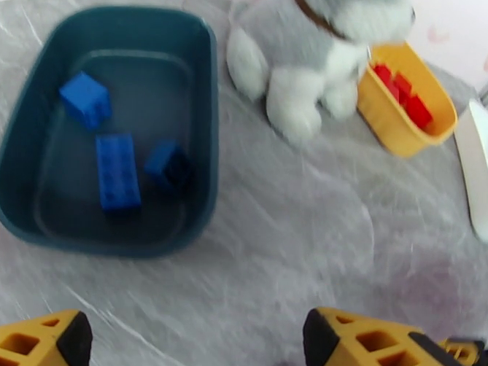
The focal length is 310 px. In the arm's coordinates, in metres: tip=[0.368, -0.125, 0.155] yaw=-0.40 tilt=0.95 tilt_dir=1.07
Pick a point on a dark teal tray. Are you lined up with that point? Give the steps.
Dark teal tray: pixel (12, 165)
Spot straight below the gripper: (173, 319)
Offset right in the picture ≈ -0.133 m
Offset up in the picture ≈ 0.100 m
Picture right, in the arm's axes = (cos(yaw), sin(yaw)) = (cos(-0.40), sin(-0.40)) = (0.921, -0.389)
Picture up, in the arm's axes = (-sin(yaw), cos(yaw)) = (0.389, 0.921)
Move = offset right × picture right + offset up × picture up = -0.133 × (0.921, -0.389) + 0.100 × (0.389, 0.921) = (-0.084, 0.144) m
Target = tip + move = (0.368, -0.125) + (-0.084, 0.144) = (0.284, 0.019) m
Distance to move = √((-0.084)² + 0.144²) = 0.167 m
Lined up (within 0.02 m)? 0.167 ≥ 0.02, so no
